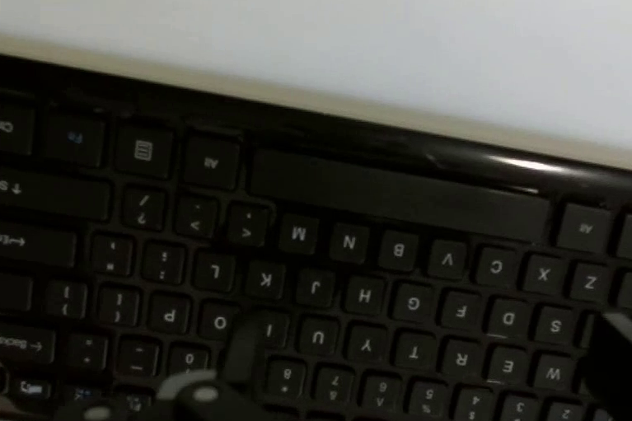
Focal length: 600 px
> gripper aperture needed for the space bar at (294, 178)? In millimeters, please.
Something like 17 millimeters.
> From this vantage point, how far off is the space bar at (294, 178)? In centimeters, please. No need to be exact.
Its depth is about 22 centimeters.
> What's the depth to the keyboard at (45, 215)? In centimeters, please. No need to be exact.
Roughly 22 centimeters from the viewpoint.
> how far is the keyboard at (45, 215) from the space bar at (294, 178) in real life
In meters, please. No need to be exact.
Roughly 0.09 meters in a straight line.
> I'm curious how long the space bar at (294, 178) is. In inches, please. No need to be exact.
I'd put the space bar at (294, 178) at 4 inches.
